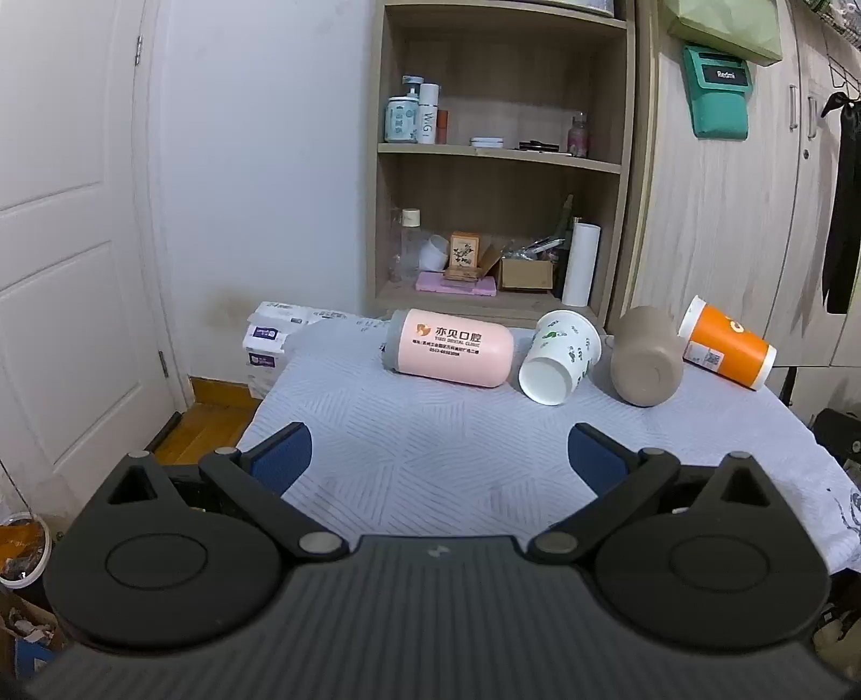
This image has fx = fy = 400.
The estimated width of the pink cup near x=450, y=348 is six centimetres.
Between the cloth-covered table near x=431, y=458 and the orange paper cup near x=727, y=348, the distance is thirty-eight centimetres.
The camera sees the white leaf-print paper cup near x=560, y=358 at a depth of thirty-four centimetres.
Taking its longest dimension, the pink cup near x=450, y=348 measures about twelve centimetres.
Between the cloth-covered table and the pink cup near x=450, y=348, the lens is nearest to the cloth-covered table.
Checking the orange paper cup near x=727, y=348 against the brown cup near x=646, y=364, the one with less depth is the brown cup.
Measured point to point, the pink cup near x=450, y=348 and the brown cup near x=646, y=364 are nineteen centimetres apart.
